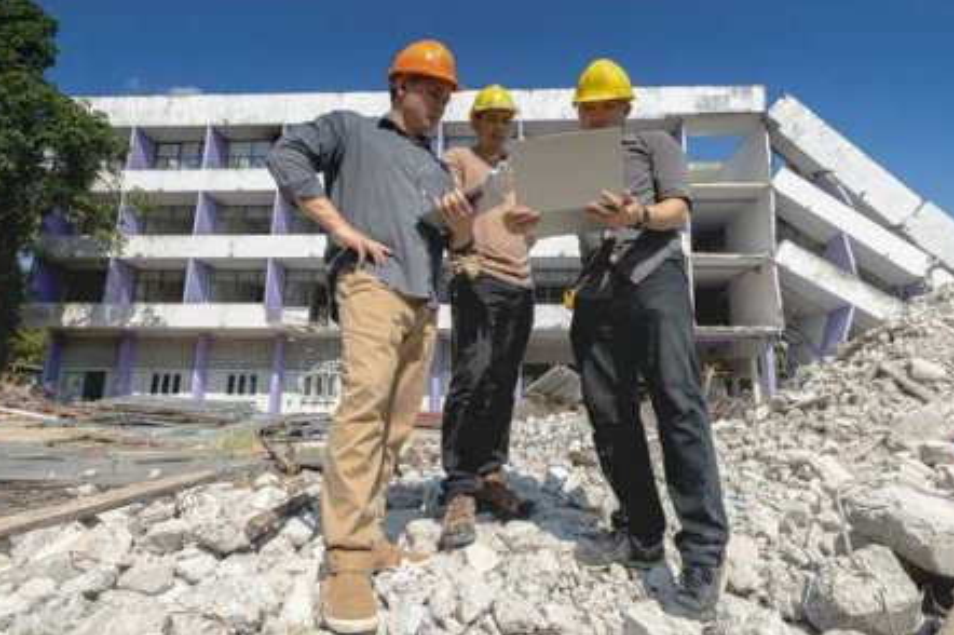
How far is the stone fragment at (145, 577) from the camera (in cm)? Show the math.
Edge pixels: (118, 579), (175, 579)
Physical size ~ 19.6 cm
Size in the image = 175 - 118 = 57 px
Focal length ~ 580 px
Distance from the camera = focal length * physical size / size in the image = 580 * 19.6 / 57 = 199.4 cm
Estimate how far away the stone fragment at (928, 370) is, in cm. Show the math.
Edge pixels: (908, 367), (947, 374)
Physical size ~ 39.1 cm
Size in the image = sqrt((947 - 908)**2 + (374 - 367)**2) = 40 px
Distance from the camera = focal length * physical size / size in the image = 580 * 39.1 / 40 = 567.0 cm
